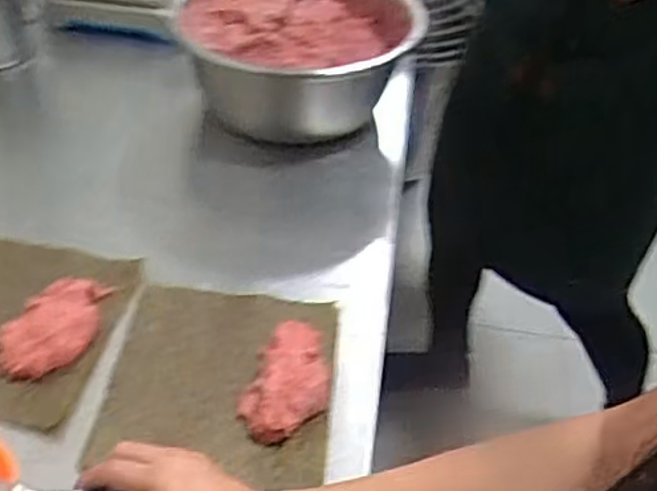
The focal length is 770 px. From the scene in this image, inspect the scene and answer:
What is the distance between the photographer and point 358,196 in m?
0.860

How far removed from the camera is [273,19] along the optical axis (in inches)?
34.83

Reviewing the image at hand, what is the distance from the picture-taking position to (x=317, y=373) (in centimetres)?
62.1

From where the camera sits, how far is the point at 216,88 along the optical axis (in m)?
0.836

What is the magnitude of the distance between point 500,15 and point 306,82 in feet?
1.267

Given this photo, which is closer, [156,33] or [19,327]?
[19,327]

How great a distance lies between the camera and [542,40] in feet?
3.613

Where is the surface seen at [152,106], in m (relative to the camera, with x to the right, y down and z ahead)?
(-0.245, -0.194, 1.065)

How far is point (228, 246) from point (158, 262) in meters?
0.080

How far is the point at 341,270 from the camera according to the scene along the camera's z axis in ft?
2.455

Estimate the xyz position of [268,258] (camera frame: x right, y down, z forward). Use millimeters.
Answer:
(-62, 14, 782)

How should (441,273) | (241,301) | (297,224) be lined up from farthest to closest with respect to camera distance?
(441,273), (297,224), (241,301)

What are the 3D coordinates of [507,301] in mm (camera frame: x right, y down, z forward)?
(363, 115, 1606)

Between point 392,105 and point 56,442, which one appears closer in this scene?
point 56,442

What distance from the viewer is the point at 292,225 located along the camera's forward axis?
820 mm

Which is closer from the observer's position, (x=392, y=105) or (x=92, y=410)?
(x=92, y=410)

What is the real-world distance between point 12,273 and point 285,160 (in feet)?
1.112

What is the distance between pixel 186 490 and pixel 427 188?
0.926 m

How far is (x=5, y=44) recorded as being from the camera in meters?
1.009

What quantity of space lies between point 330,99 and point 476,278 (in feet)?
2.514

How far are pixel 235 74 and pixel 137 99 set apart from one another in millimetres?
297

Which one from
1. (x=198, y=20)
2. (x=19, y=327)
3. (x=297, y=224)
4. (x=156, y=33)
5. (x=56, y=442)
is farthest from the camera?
(x=156, y=33)

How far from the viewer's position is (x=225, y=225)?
802 mm
